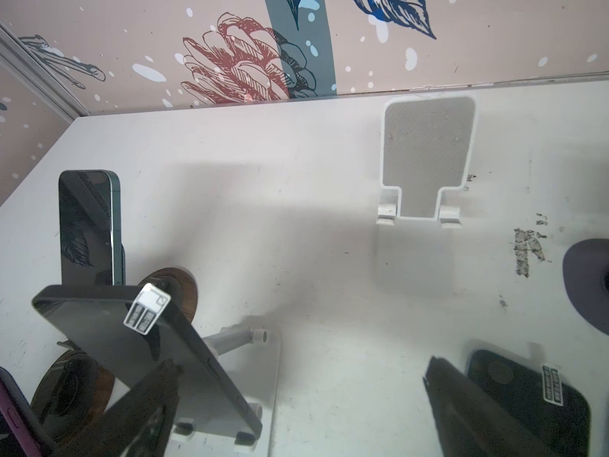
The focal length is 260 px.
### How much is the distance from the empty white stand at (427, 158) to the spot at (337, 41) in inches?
I'd say 10.8 inches.

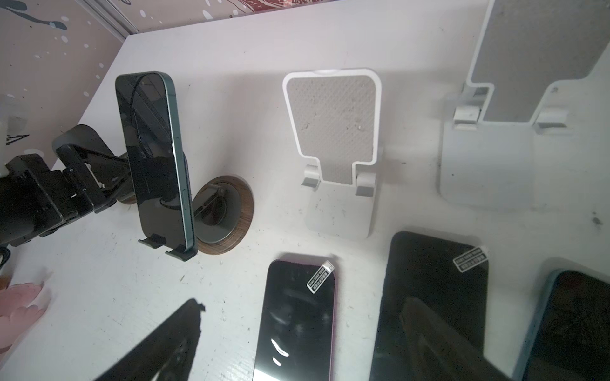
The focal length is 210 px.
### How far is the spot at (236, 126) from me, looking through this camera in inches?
Approximately 12.3 inches.

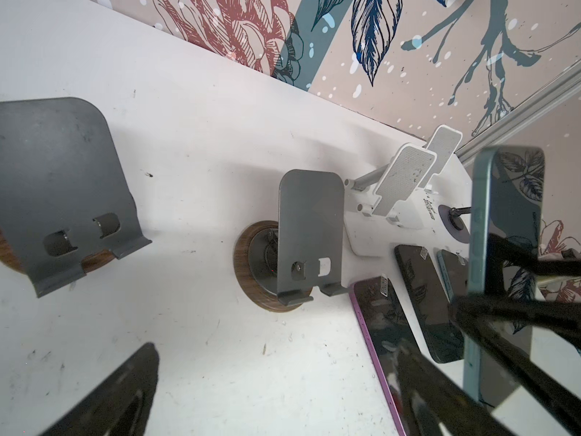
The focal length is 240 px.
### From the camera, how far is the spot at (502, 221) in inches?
5.5 inches or so.

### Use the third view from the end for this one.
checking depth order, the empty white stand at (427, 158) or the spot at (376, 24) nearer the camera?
The empty white stand at (427, 158), by the look of it.

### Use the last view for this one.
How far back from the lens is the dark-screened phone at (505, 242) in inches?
Looks like 5.7 inches.

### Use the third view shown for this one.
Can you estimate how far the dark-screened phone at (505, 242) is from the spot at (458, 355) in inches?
That's roughly 10.6 inches.

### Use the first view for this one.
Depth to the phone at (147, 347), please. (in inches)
Depth: 4.7 inches.

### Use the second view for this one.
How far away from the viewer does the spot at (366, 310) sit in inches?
The depth is 7.5 inches.

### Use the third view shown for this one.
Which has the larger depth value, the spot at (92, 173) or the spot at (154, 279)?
That would be the spot at (154, 279).

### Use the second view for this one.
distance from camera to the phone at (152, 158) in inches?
Close to 7.5 inches.

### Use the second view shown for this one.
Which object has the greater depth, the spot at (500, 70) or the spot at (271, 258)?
That would be the spot at (271, 258).

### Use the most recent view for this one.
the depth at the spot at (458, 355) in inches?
13.4 inches from the camera.

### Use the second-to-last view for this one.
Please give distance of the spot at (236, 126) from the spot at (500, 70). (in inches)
Straight line: 11.3 inches.

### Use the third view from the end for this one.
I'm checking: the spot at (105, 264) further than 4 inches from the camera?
Yep

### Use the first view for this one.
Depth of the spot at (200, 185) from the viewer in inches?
15.0 inches, roughly.

